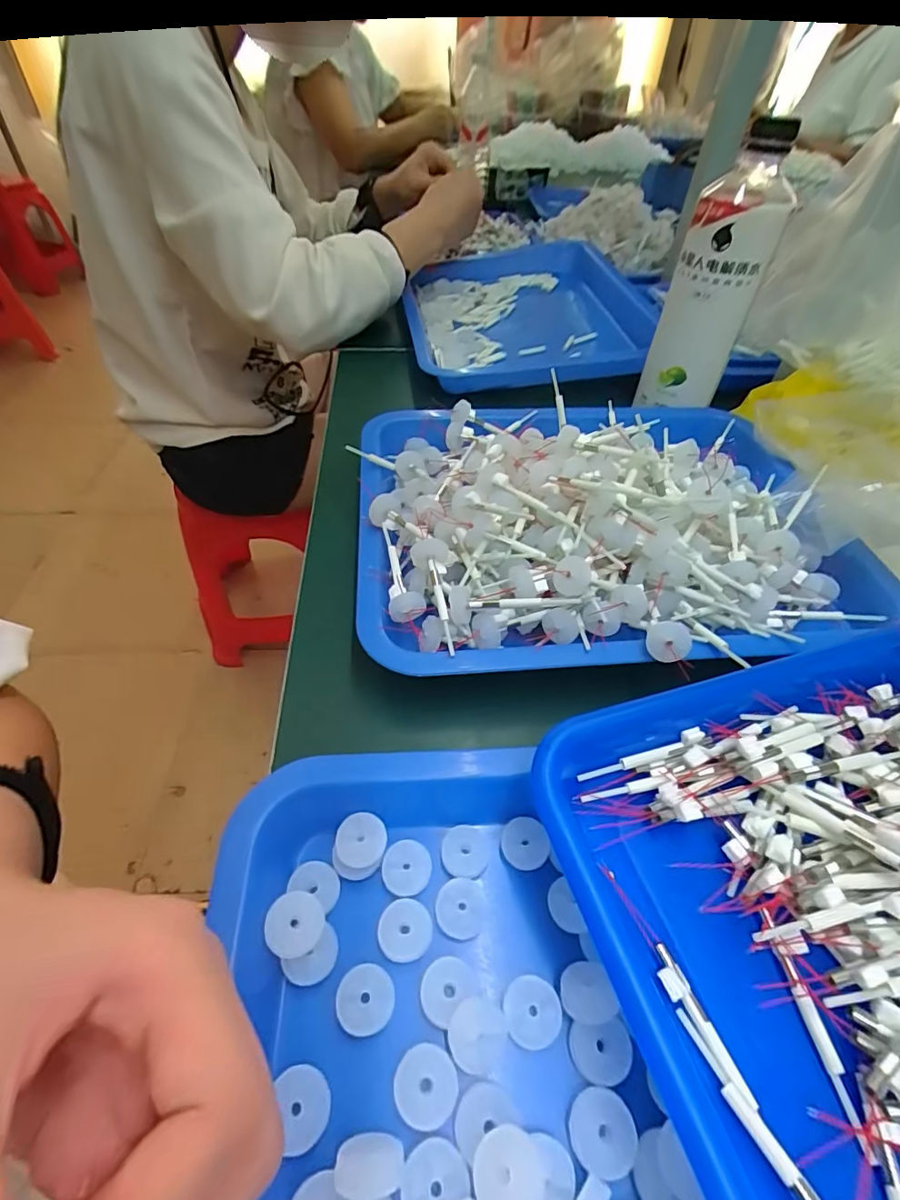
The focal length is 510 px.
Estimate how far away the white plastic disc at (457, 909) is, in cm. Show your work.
Edges: (460, 877), (460, 941)
Actual size ~ 2.6 cm
Size in the image = 941 - 877 = 64 px
Depth = focal length * actual size / size in the image = 510 * 2.6 / 64 = 20.7 cm
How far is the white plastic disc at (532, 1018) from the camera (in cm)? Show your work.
Edges: (532, 975), (532, 1052)
Actual size ~ 2.8 cm
Size in the image = 1052 - 975 = 77 px
Depth = focal length * actual size / size in the image = 510 * 2.8 / 77 = 18.5 cm
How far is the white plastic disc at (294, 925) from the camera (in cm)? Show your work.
Edges: (295, 890), (295, 959)
Actual size ~ 2.6 cm
Size in the image = 959 - 890 = 69 px
Depth = focal length * actual size / size in the image = 510 * 2.6 / 69 = 19.2 cm
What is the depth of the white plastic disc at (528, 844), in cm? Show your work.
Edges: (525, 816), (525, 872)
Actual size ~ 2.4 cm
Size in the image = 872 - 816 = 56 px
Depth = focal length * actual size / size in the image = 510 * 2.4 / 56 = 21.9 cm
